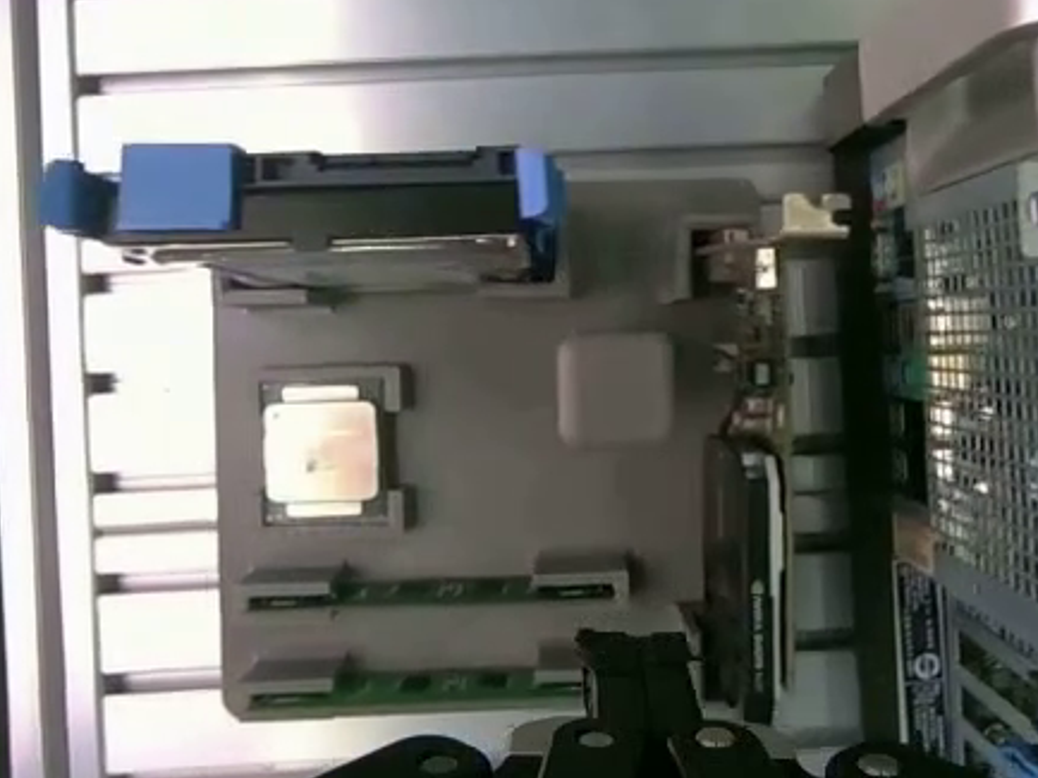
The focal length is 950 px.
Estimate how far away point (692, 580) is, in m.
0.37
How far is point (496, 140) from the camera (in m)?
0.38
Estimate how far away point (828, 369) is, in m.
0.38
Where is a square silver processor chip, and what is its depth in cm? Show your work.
Pixel: (316, 444)
Endpoints: (264, 458), (379, 458)
Apparent span = 379 − 264 = 115 px
Physical span ≈ 4.3 cm
Depth = focal length × physical span ÷ apparent span = 950 × 4.3 ÷ 115 = 35.5 cm
